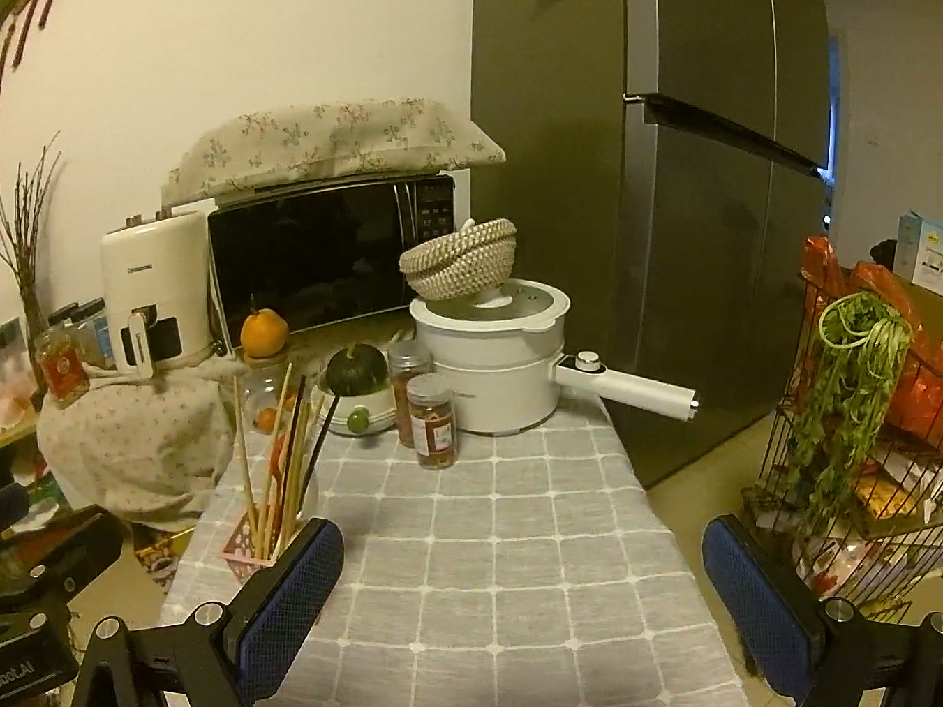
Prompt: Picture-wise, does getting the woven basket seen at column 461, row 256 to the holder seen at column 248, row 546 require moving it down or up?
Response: down

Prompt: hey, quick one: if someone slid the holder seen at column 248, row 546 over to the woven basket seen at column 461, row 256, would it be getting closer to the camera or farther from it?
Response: farther

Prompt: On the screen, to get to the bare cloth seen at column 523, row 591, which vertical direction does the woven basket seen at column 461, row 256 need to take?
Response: down

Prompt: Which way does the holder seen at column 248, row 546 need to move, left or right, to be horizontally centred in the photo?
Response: right

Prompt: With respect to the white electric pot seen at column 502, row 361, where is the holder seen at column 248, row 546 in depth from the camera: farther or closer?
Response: closer

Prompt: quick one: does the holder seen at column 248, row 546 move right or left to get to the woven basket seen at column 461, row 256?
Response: right

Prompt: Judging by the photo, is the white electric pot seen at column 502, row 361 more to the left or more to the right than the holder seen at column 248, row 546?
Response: right

